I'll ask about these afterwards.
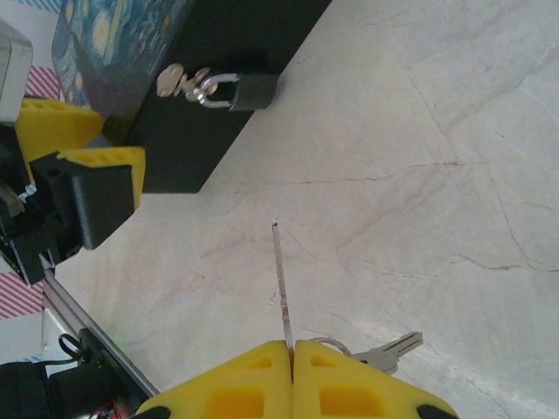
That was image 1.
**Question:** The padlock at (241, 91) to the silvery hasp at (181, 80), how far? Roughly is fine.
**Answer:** roughly 39 millimetres

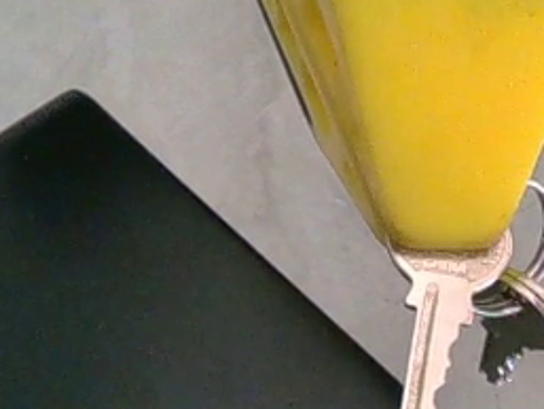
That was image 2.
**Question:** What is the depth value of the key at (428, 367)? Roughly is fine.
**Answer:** roughly 96 millimetres

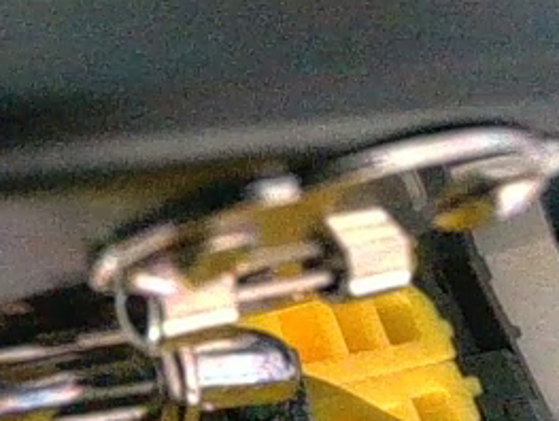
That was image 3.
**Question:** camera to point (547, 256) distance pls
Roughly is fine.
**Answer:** roughly 189 millimetres

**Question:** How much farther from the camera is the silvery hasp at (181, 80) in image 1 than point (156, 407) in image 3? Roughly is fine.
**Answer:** 163 millimetres

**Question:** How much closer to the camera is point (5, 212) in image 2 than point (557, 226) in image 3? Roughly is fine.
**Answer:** 42 millimetres

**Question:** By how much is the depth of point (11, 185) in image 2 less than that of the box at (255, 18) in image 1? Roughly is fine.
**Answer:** 87 millimetres

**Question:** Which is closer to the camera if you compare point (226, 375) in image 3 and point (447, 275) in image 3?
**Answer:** point (226, 375) in image 3

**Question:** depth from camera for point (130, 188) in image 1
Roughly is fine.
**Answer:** roughly 242 millimetres

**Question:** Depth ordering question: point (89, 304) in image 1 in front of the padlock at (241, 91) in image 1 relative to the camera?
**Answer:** no

